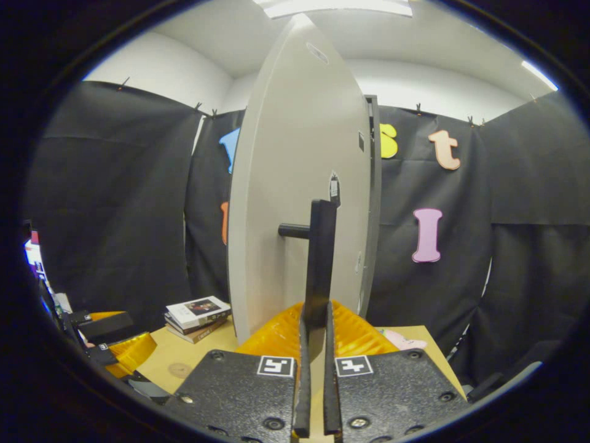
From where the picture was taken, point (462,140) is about 38 cm away.
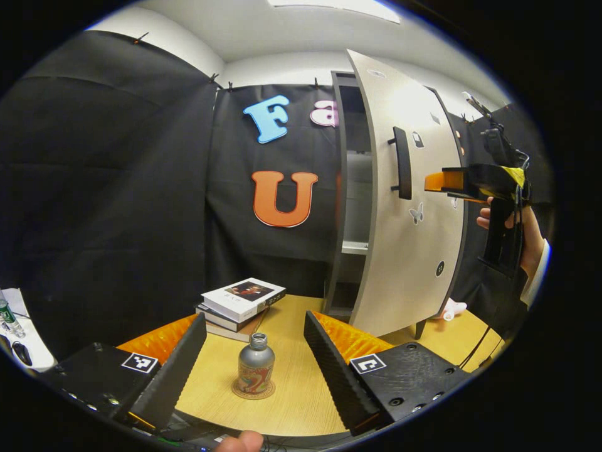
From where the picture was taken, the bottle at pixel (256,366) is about 24 cm away.
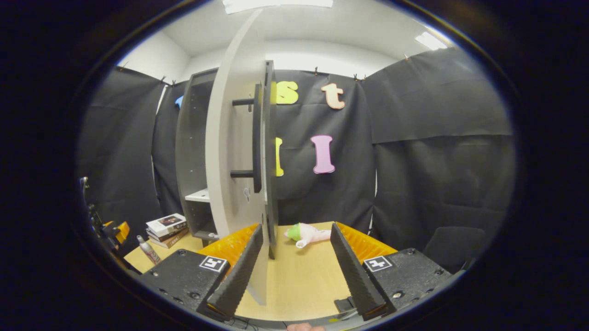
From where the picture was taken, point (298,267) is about 23 cm away.
